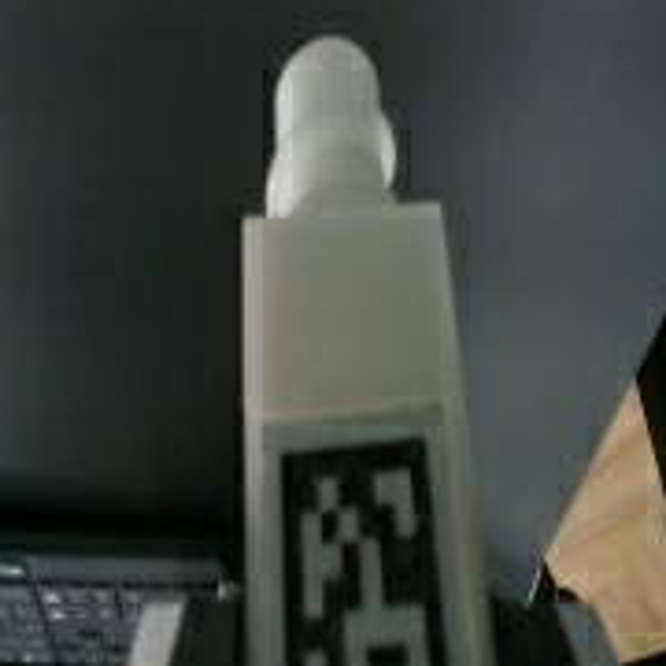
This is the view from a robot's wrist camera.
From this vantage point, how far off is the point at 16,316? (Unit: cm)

roughly 33.4cm

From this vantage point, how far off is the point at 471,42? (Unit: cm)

roughly 27.0cm

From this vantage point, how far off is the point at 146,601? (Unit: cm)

roughly 47.6cm

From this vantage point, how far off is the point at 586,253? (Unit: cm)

roughly 34.2cm

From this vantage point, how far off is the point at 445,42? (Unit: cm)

roughly 26.9cm

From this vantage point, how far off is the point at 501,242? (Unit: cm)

roughly 33.2cm

